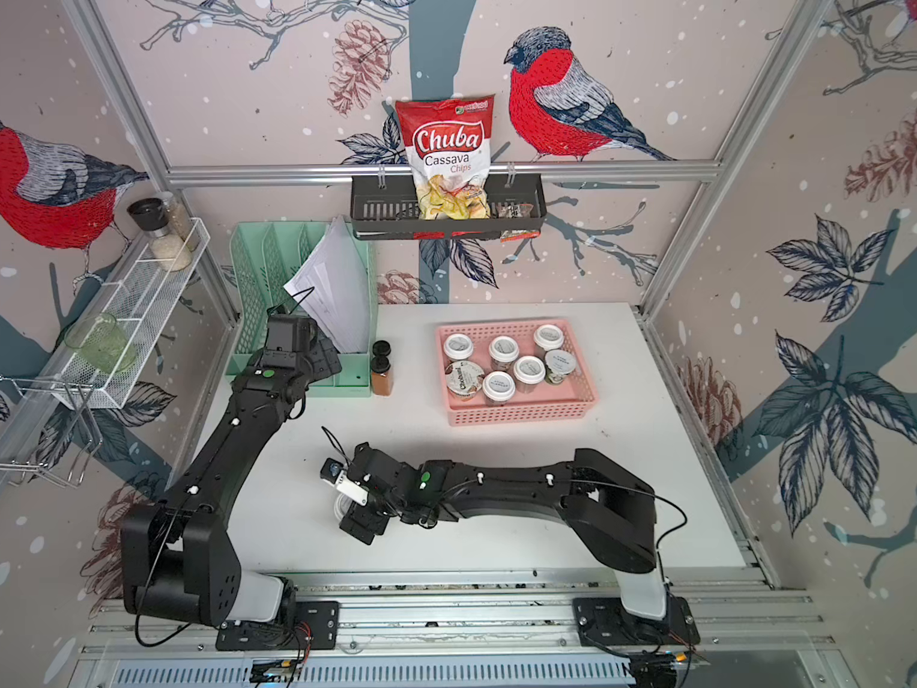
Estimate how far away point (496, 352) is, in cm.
104.5
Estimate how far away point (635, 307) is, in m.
1.275
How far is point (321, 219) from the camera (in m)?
1.034
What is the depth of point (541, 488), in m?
0.513
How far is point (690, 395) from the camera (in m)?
1.098
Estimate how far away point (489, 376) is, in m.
0.994
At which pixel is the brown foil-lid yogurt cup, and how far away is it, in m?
(463, 379), 1.017 m
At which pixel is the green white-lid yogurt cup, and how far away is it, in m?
(559, 363), 1.034 m
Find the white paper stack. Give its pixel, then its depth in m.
(331, 281), 0.972 m
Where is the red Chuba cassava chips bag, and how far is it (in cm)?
(450, 186), 87.0 cm
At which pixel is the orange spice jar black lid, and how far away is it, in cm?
(382, 375), 100.0 cm
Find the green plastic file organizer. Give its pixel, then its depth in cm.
(265, 257), 102.7 cm
